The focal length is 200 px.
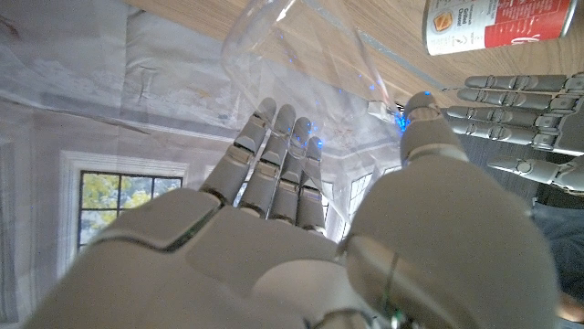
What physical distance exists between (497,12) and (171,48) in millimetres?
505

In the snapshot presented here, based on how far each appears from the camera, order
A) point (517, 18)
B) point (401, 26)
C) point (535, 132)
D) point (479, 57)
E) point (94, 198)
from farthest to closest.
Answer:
1. point (94, 198)
2. point (479, 57)
3. point (401, 26)
4. point (535, 132)
5. point (517, 18)

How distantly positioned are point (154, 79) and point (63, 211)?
10.99 inches

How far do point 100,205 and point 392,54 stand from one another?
62.9cm

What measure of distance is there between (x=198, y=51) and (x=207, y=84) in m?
0.063

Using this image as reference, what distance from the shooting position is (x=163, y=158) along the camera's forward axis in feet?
1.428

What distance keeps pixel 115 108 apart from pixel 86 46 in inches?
3.88

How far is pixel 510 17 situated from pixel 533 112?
156 mm

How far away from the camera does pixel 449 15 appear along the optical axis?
0.195 metres

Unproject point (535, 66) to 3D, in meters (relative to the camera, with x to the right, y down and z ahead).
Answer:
(0.414, -0.168, 0.351)

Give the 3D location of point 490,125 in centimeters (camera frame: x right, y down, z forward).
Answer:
(26.9, -5.8, 28.0)

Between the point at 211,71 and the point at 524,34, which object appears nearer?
the point at 524,34

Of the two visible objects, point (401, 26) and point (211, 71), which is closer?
point (401, 26)

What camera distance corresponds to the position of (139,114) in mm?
403

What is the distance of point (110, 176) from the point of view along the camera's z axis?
0.395 metres

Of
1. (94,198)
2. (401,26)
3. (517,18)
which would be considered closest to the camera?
(517,18)

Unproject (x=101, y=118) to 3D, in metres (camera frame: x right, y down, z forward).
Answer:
(-0.359, -0.091, 0.374)

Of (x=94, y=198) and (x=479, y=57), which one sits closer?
(x=479, y=57)

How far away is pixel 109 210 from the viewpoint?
404 mm

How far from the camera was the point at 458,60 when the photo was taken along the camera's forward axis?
37.6 centimetres

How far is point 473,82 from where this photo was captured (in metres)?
0.298

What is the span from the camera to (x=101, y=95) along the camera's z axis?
1.214 ft

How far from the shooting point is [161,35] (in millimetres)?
406
